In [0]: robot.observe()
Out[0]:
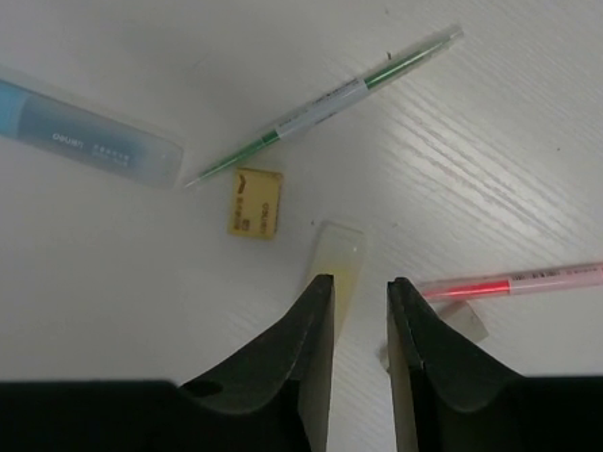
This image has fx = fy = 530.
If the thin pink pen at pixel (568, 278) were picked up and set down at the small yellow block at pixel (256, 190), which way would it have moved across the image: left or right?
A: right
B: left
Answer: B
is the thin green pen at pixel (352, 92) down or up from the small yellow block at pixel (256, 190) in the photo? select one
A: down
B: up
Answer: B
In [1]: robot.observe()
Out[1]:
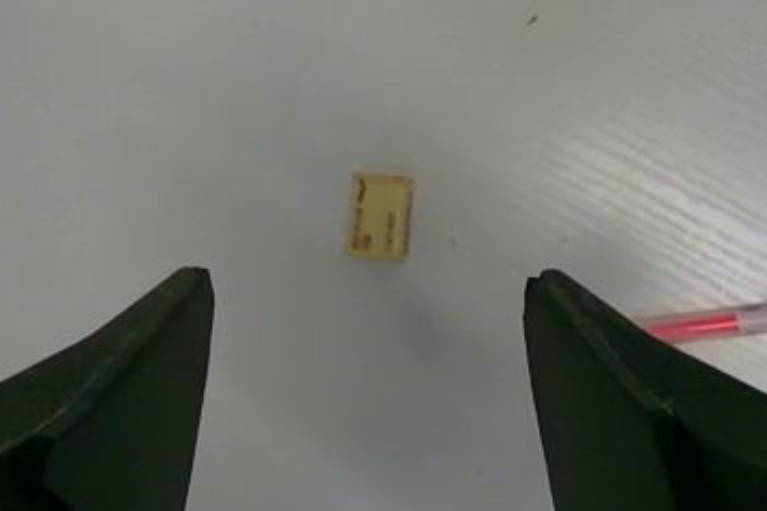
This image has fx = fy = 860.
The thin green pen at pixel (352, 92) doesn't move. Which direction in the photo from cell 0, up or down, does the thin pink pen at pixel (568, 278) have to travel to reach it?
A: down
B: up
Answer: B
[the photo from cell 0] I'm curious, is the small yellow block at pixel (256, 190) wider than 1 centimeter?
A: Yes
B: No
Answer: A
